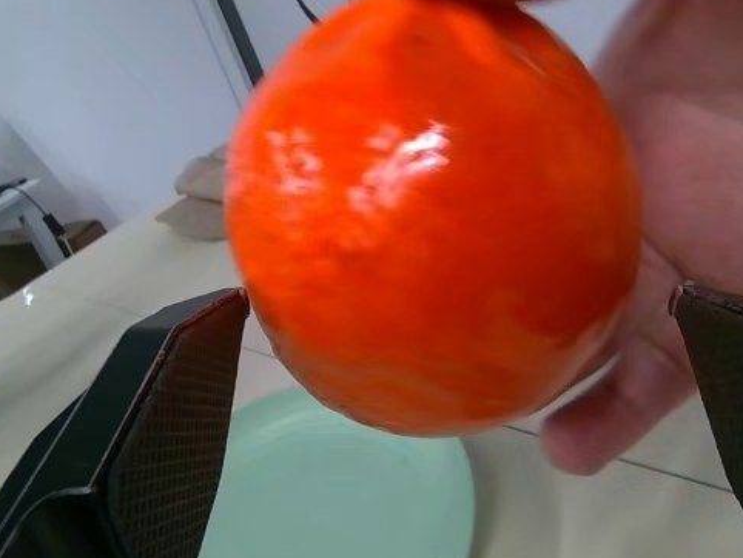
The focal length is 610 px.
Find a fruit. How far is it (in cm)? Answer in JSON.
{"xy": [429, 211], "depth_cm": 7.8}
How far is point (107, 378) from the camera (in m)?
0.07
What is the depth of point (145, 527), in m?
0.06
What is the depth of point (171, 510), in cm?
7.0
